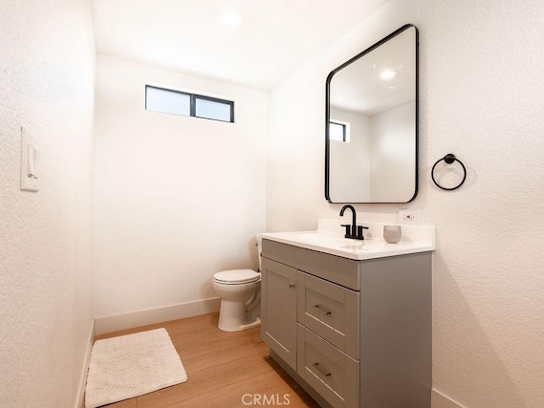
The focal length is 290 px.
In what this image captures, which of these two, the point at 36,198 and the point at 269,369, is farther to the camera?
the point at 269,369

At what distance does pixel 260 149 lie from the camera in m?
3.32

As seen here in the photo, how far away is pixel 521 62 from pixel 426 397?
176cm

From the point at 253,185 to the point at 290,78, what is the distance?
120 cm

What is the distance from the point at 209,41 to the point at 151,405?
8.57ft

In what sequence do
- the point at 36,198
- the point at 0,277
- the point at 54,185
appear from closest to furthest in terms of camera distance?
the point at 0,277 < the point at 36,198 < the point at 54,185

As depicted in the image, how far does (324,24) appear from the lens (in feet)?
6.99

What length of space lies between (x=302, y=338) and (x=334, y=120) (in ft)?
5.34

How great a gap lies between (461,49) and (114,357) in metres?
2.97

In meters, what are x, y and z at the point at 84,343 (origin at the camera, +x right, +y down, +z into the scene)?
(-1.21, 0.90, 1.85)

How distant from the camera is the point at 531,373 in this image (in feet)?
4.08

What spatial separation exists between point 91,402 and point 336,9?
291 centimetres

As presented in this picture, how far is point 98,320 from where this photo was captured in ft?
8.19

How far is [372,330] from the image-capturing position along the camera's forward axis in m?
1.35

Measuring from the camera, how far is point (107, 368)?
6.47ft

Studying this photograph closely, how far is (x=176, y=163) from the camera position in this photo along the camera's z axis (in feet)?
9.37

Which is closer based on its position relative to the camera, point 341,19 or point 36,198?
point 36,198

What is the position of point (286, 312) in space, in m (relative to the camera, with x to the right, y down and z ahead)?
(0.09, 0.70, 1.84)

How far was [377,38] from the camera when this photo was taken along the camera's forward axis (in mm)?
1970

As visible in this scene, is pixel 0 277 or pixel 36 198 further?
pixel 36 198

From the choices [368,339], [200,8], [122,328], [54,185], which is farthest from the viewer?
[122,328]

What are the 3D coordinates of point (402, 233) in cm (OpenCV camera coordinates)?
(80, 18, 173)

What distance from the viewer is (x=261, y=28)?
2.19 meters
